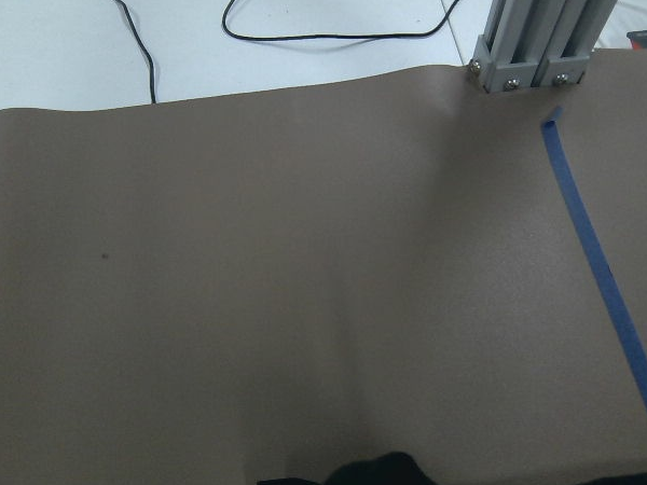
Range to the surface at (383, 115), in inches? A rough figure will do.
13 inches.

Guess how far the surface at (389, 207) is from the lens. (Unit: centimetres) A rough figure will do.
30 centimetres.

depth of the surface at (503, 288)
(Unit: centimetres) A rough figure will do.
27 centimetres.

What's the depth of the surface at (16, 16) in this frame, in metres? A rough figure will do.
0.57 metres.

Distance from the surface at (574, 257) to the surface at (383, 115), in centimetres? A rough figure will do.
15 centimetres.

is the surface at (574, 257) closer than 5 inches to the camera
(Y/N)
N.

